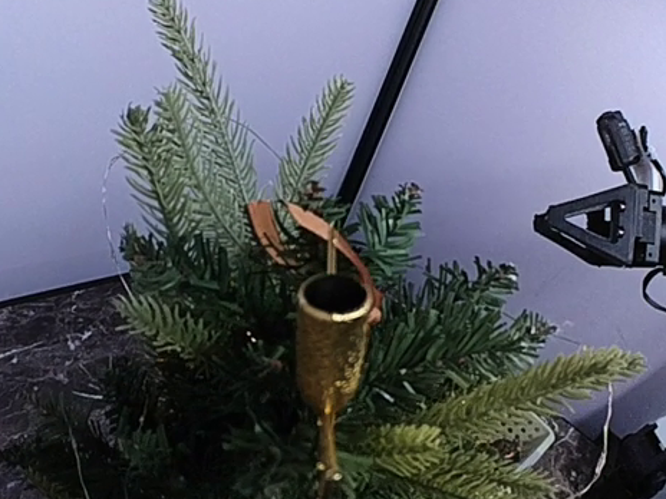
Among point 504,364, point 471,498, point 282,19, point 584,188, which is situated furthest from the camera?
point 584,188

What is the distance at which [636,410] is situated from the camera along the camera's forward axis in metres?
0.76

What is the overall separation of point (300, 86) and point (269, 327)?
2.362 ft

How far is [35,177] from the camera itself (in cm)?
53.1

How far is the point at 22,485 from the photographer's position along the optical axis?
0.36 m

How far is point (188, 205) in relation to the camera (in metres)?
0.16

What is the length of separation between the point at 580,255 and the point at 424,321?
0.34 meters

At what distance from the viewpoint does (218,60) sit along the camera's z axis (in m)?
0.65

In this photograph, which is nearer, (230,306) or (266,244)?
(230,306)

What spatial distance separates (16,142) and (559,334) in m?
0.92

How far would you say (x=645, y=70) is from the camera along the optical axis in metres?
0.68

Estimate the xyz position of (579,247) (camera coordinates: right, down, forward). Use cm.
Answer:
(23.3, -0.4, 42.7)

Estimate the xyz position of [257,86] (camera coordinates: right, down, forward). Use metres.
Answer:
(-0.116, -0.255, 0.737)

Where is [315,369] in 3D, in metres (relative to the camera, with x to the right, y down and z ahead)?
(-0.003, 0.022, 0.089)

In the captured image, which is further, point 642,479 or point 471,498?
point 642,479

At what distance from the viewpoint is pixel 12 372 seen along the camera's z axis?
468mm

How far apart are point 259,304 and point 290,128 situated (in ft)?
2.40

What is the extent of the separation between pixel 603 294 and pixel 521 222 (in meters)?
0.20

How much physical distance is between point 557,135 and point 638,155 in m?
0.45

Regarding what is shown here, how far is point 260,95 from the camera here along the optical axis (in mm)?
754

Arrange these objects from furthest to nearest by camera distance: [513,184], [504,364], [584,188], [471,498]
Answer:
[513,184], [584,188], [504,364], [471,498]

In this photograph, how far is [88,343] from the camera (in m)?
0.56

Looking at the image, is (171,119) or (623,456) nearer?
(171,119)
